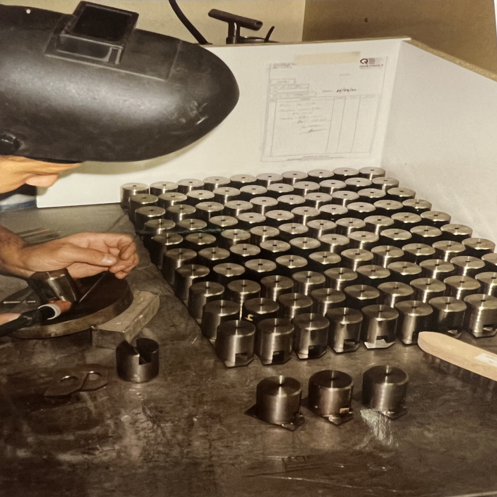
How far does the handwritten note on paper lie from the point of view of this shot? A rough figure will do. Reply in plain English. I'd say 2.0 metres.
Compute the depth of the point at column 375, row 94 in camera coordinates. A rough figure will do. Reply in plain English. The camera is 2.0 metres from the point at column 375, row 94.
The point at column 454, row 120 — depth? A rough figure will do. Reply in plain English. About 1.9 metres from the camera.
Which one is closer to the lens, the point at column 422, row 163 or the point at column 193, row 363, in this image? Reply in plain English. The point at column 193, row 363 is closest.
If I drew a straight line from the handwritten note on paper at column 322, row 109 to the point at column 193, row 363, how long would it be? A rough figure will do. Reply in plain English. They're about 0.7 metres apart.
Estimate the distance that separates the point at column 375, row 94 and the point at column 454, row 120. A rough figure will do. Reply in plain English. About 0.2 metres.
